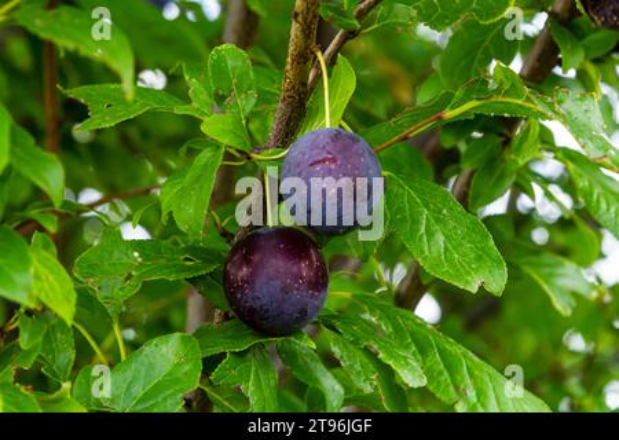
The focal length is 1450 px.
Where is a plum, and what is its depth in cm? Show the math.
Position in the image: (336, 167)
Edges: (328, 128), (336, 234)
Size in the image = √((336 - 328)² + (234 - 128)²) = 106 px
Physical size ≈ 2.9 cm
Depth = focal length · physical size / size in the image = 1450 · 2.9 / 106 = 39.7 cm
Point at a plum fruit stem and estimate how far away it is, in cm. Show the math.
Position in the image: (326, 87)
Edges: (317, 47), (329, 127)
Size in the image = √((329 - 317)² + (127 - 47)²) = 81 px
Physical size ≈ 2.3 cm
Depth = focal length · physical size / size in the image = 1450 · 2.3 / 81 = 41.2 cm
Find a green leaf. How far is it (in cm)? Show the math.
Position in the image: (454, 366)
Edges: (355, 297), (548, 410)
Size in the image = √((548 - 355)² + (410 - 297)²) = 224 px
Physical size ≈ 6.7 cm
Depth = focal length · physical size / size in the image = 1450 · 6.7 / 224 = 43.4 cm
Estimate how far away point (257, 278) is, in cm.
41.4
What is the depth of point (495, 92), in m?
0.427
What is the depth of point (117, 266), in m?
0.441
